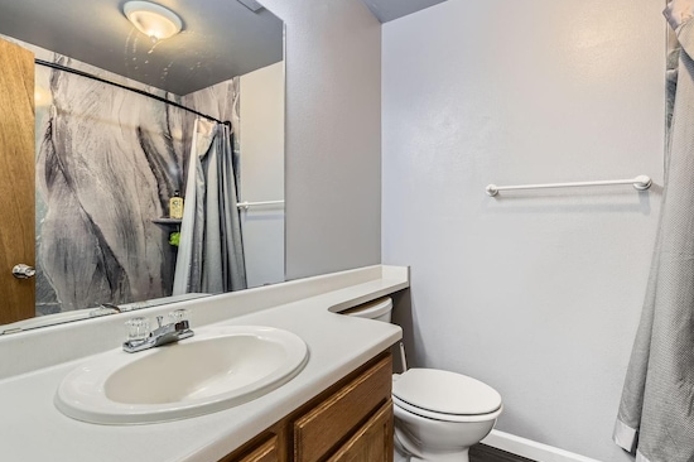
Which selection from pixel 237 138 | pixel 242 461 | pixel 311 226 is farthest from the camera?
pixel 311 226

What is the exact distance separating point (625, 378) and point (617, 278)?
0.39 meters

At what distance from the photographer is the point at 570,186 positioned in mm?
1361

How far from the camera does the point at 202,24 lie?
114cm

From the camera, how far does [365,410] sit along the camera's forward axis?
80 cm

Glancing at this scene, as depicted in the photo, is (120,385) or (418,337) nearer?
(120,385)

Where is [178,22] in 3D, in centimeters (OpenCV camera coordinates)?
(-52, -64, 109)

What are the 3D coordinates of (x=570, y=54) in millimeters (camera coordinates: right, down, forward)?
(958, -748, 1382)

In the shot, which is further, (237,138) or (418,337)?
(418,337)

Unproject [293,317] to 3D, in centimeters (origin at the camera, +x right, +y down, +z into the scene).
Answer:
(-17, 28, 110)

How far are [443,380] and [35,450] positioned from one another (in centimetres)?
126

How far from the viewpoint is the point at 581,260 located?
1.35 m

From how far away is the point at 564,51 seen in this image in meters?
1.40

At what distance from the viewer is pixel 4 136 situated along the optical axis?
2.49 ft

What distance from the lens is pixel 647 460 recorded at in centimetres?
106

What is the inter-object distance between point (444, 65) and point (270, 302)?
4.72ft

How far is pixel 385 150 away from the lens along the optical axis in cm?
191

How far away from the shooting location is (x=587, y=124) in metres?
1.34

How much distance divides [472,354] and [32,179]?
1.72 meters

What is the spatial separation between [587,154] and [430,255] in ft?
2.70

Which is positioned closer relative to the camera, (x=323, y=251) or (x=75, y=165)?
(x=75, y=165)

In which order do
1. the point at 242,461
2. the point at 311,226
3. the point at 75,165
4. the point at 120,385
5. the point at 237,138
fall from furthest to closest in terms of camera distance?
the point at 311,226 → the point at 237,138 → the point at 75,165 → the point at 120,385 → the point at 242,461

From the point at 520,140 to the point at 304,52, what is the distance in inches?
40.7
